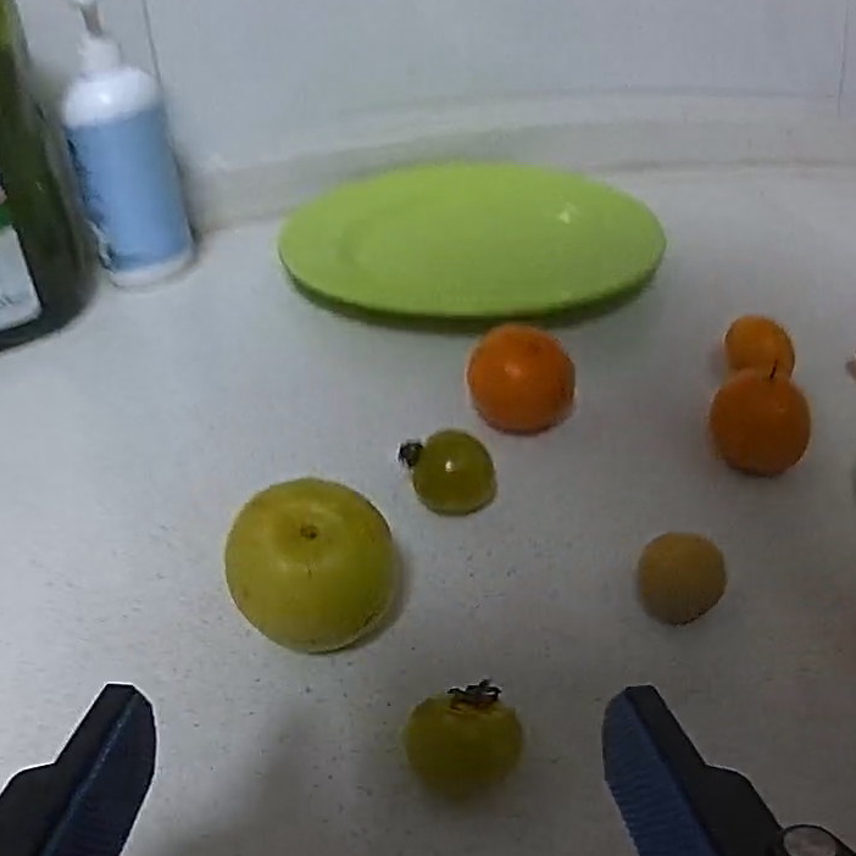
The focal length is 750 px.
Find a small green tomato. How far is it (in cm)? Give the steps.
Position in the image: (463, 743)
Edges: (408, 764), (518, 719)
Apparent span = sqrt((518 - 408)**2 + (764 - 719)**2) = 119 px
Real span ~ 2.9 cm
Distance from the camera = focal length * real span / apparent span = 750 * 2.9 / 119 = 18.3 cm
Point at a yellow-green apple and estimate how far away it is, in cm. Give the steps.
Position in the image: (311, 566)
Edges: (278, 483), (345, 648)
Apparent span = sqrt((345 - 278)**2 + (648 - 483)**2) = 178 px
Real span ~ 4.9 cm
Distance from the camera = focal length * real span / apparent span = 750 * 4.9 / 178 = 20.6 cm
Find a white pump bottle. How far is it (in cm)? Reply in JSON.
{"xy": [126, 161], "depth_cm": 37.4}
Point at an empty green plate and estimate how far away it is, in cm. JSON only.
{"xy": [470, 243], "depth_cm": 42.3}
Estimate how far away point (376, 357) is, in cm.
34.5
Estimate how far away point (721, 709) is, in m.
0.192
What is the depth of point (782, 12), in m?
0.466
